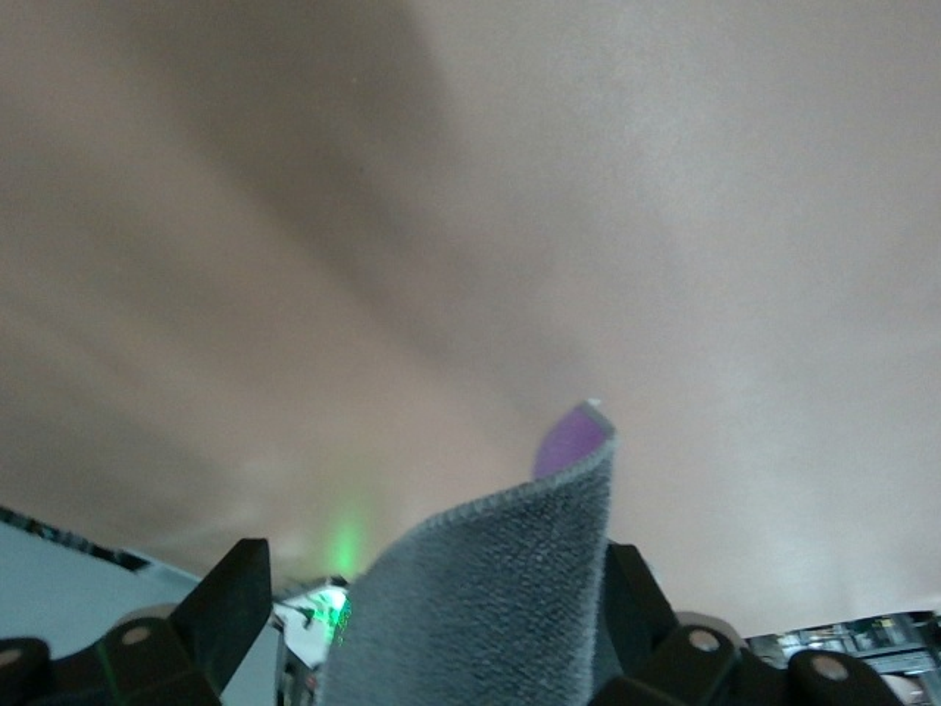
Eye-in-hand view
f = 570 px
the towel at (475, 611) left/right from fingers (centimetres) = 1.0 to the right
range to the towel at (475, 611) (centimetres) = 14.1
